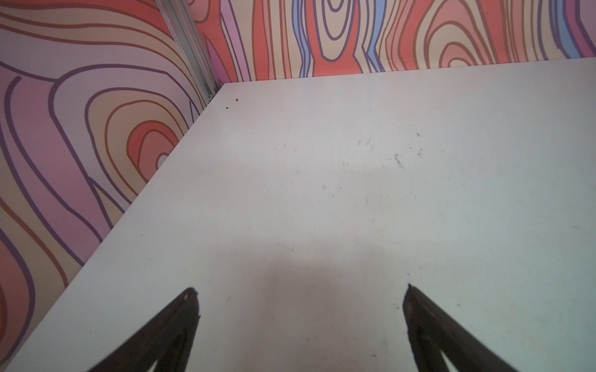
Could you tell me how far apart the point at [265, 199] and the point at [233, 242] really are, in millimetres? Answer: ~52 mm
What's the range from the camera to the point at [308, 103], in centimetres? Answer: It's about 33.3 cm away.
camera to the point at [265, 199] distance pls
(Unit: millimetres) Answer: Somewhere near 224 mm.
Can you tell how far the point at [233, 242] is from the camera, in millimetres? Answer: About 199 mm.
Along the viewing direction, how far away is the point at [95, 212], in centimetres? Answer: Depth: 25.5 cm.
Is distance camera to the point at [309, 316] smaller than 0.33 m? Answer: Yep
